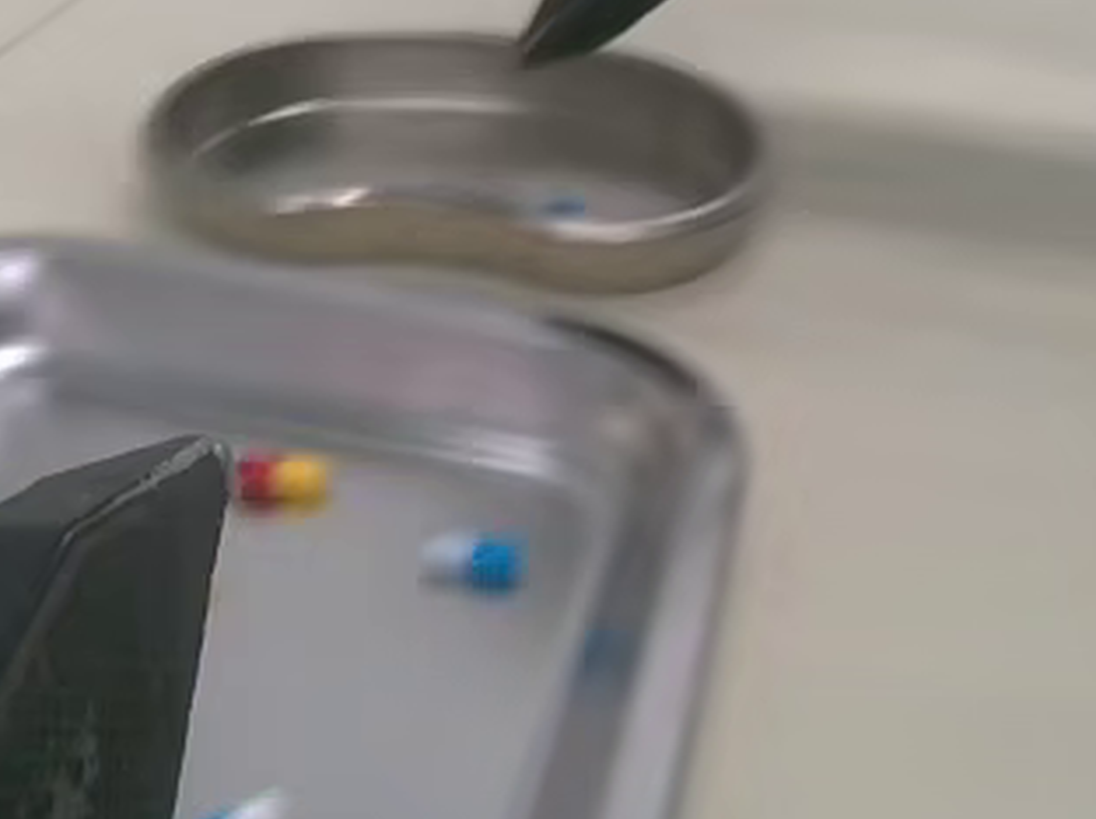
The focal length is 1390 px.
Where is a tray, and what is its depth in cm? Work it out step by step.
Location: (604, 173)
Opposite edges: (149, 124), (762, 189)
Span in pixels = √((762 − 149)² + (189 − 124)²) = 616 px
Actual span ≈ 16.6 cm
Depth = focal length × actual span / span in pixels = 1390 × 16.6 / 616 = 37.5 cm
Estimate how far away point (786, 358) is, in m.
0.338
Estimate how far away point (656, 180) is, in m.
0.396
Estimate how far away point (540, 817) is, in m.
0.230
